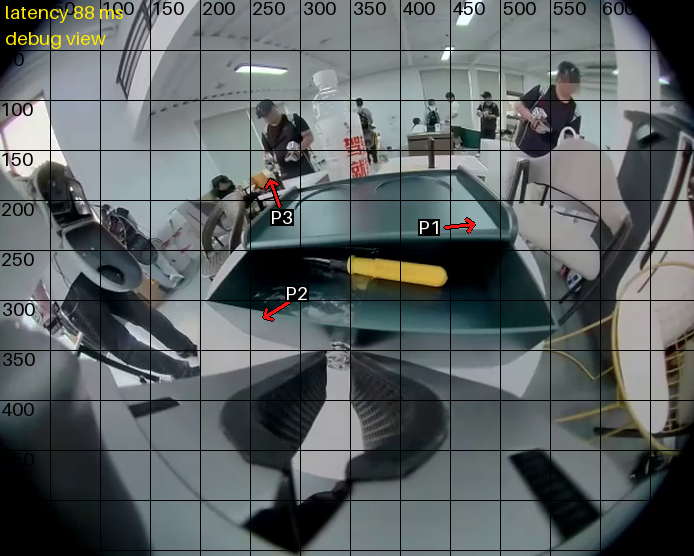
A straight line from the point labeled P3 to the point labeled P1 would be 441.6 cm long.
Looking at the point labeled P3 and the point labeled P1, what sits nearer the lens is the point labeled P1.
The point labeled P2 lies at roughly 10.4 cm from the camera.
